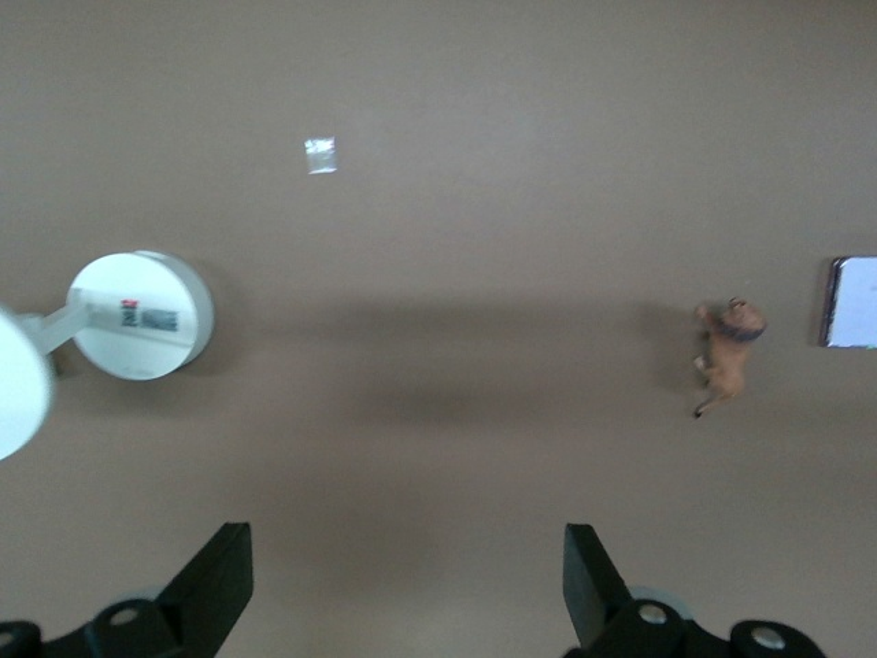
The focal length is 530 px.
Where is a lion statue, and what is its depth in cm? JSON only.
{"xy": [728, 355], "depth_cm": 46.9}
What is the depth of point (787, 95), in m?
0.46
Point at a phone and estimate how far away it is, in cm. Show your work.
Position in the image: (853, 302)
Edge pixels: (847, 257), (847, 348)
Apparent span = 348 - 257 = 91 px
True span ≈ 8.8 cm
Distance = focal length * true span / apparent span = 530 * 8.8 / 91 = 51.3 cm
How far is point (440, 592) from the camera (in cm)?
58.1
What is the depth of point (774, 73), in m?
0.46
